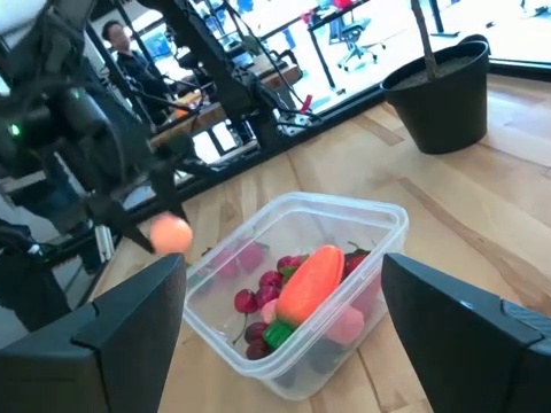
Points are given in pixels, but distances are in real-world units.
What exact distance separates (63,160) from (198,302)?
20.0 cm

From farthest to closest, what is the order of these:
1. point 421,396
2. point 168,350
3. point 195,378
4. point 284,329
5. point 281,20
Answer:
point 281,20
point 195,378
point 284,329
point 421,396
point 168,350

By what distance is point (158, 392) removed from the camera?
0.083m

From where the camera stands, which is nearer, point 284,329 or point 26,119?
point 284,329

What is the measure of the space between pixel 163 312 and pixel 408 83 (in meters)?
0.497

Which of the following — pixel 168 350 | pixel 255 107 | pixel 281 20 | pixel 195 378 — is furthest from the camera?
pixel 281 20

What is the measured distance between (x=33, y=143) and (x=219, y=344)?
26.5cm

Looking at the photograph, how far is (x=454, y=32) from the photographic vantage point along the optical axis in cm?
445.9

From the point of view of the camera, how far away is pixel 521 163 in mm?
389

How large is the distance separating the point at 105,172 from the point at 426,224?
0.335 meters

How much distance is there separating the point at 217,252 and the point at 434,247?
20.3 centimetres

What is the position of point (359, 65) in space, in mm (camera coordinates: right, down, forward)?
(1020, -1711, 4574)

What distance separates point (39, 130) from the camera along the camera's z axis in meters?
0.346

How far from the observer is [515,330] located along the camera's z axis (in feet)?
0.211

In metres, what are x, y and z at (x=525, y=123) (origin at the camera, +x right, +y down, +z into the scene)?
(0.295, -0.098, 0.450)

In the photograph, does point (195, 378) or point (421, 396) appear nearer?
point (421, 396)

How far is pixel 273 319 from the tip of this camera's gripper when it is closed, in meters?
0.206

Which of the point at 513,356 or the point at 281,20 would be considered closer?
the point at 513,356

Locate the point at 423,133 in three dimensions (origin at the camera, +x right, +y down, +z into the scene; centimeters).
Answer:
(18.2, -9.0, 46.9)

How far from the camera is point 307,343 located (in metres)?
0.234

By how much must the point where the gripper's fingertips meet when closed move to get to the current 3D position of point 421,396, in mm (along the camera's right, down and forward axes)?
(86, 101, 128)

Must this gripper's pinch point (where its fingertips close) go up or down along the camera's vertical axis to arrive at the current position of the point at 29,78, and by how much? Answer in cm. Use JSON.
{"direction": "up", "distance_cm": 14.8}

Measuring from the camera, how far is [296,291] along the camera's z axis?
11.41 inches

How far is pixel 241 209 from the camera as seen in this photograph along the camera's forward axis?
60.6 centimetres

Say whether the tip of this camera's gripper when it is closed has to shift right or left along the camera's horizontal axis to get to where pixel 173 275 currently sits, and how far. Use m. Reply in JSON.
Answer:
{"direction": "left", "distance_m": 0.031}

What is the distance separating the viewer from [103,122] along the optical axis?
37.3 cm

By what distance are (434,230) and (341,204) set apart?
102 mm
